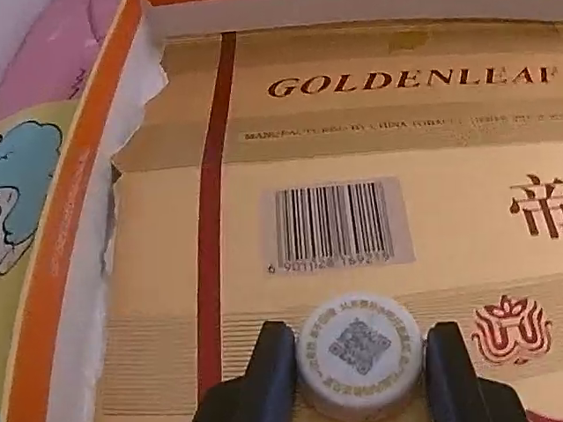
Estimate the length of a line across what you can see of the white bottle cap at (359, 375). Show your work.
Physical size ≈ 2.9 cm
Edge pixels: (359, 292), (359, 421)
Size in the image = 421 - 292 = 129 px
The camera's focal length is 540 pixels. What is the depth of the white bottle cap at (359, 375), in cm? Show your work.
Depth = focal length * physical size / size in the image = 540 * 2.9 / 129 = 12.1 cm
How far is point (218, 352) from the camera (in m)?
0.12
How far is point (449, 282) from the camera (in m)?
0.14
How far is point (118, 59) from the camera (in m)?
0.17
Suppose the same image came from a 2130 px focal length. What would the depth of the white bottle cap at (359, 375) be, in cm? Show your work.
Depth = focal length * physical size / size in the image = 2130 * 2.9 / 129 = 47.9 cm
